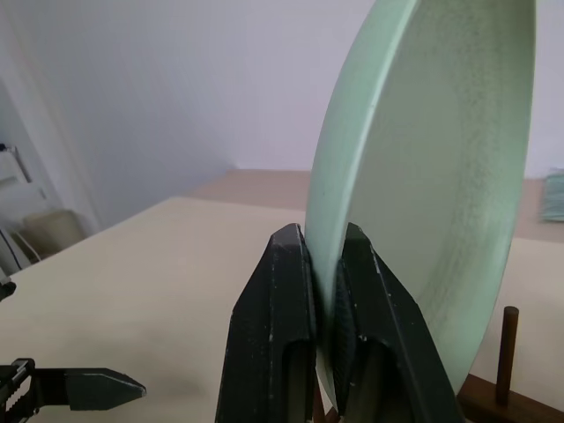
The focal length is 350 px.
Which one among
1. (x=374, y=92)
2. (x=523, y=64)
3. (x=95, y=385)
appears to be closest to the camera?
(x=374, y=92)

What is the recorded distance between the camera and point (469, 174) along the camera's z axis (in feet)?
0.617

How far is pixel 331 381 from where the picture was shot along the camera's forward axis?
71 mm

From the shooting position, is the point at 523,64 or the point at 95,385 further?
the point at 95,385

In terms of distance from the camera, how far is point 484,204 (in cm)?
19.5

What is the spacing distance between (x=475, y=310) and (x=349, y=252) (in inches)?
6.02

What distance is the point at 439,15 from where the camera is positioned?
11.6 cm

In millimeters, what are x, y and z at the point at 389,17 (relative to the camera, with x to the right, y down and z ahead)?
(22, -39, 68)

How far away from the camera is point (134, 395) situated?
22.5 centimetres

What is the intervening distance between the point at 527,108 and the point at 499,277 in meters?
0.090

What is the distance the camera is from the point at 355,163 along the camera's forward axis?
0.065 m

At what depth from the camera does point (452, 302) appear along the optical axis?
0.607ft

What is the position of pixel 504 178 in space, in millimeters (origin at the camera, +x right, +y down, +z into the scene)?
(126, -18, 191)

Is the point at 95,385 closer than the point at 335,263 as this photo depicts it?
No

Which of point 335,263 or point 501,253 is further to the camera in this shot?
point 501,253

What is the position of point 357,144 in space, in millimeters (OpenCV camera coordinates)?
(15, -12, 65)

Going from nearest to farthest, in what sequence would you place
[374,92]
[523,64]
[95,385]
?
[374,92], [523,64], [95,385]

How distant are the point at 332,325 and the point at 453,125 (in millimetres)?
132

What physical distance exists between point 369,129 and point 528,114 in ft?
0.525

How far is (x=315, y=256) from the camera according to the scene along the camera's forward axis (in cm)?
7.2

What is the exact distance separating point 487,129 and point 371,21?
0.138 m

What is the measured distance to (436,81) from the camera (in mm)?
136

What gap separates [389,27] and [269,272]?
53mm
